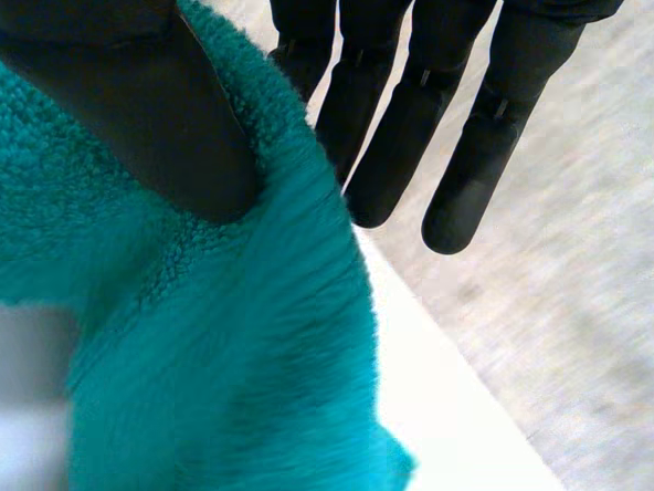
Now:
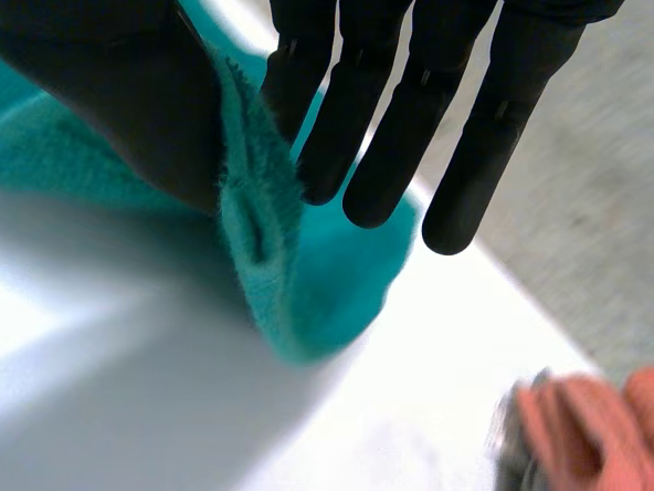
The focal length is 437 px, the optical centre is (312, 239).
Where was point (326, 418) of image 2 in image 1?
out of view
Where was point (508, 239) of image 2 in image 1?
[530, 414]
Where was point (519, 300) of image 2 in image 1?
[543, 486]
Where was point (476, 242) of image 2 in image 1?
[497, 413]
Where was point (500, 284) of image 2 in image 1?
[524, 467]
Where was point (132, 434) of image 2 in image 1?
out of view
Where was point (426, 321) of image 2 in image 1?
out of view
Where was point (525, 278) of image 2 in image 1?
[547, 458]
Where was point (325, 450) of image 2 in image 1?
out of view
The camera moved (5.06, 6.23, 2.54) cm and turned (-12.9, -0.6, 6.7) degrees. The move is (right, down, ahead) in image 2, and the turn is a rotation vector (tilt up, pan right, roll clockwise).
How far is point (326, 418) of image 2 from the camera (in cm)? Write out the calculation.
Same point in image 1: out of view, so can't triangulate
Depth ≈ 21.1 cm
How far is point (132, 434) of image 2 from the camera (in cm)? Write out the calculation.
Same point in image 1: out of view, so can't triangulate
Depth ≈ 15.7 cm
